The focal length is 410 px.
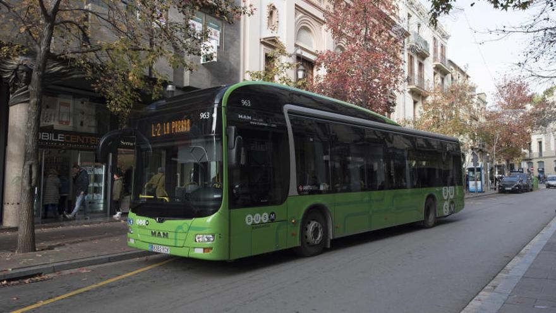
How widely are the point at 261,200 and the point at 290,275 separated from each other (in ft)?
4.29

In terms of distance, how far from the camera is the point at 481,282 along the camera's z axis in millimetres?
6227

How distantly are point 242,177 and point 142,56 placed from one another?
27.7ft

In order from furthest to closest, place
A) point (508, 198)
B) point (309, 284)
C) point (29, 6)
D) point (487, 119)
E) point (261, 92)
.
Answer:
point (487, 119) > point (508, 198) > point (29, 6) > point (261, 92) > point (309, 284)

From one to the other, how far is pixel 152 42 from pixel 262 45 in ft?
32.6

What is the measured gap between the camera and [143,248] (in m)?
7.10

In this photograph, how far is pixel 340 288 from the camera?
19.2 ft

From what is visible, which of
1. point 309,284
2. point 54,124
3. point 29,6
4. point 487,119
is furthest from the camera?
point 487,119

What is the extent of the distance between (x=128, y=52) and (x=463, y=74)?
157ft

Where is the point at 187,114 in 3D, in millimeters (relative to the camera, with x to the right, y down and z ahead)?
(-1492, -701, 6797)

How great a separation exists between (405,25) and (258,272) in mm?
30360

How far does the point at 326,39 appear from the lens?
23094 millimetres

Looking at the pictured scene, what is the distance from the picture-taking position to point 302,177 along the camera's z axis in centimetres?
777

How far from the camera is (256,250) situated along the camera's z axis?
6.82 meters

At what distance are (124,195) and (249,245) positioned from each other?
394 inches

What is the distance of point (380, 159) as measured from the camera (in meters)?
10.2

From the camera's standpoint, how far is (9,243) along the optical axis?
9359 mm

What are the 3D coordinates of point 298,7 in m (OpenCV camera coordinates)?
(1.06, -7.70, 21.27)

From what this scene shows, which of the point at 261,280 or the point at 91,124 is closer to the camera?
the point at 261,280

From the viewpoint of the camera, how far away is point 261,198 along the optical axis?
6930 millimetres

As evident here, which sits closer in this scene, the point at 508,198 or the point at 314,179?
the point at 314,179

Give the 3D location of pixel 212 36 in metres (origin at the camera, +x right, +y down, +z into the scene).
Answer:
(-2.64, -4.84, 16.55)

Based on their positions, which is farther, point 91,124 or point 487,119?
point 487,119
